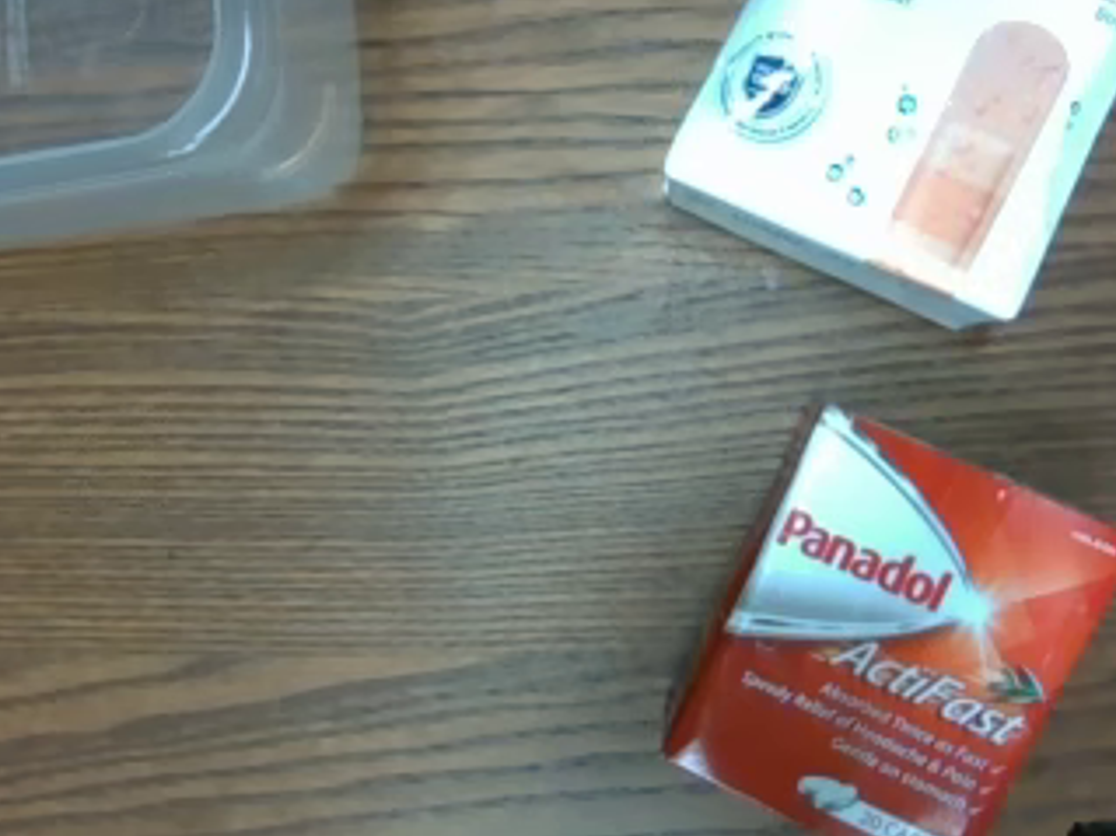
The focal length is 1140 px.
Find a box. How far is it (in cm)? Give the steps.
Location: (928, 582)
Opposite edges: (810, 827), (978, 473)
Size in pixels = √((978 − 810)² + (827 − 473)²) = 392 px
Real size ≈ 8.4 cm
Depth = focal length × real size / size in pixels = 1140 × 8.4 / 392 = 24.4 cm
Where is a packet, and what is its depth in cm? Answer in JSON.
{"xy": [949, 12], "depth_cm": 22.0}
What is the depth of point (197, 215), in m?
0.288
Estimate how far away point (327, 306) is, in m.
0.292
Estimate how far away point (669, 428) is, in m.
0.278
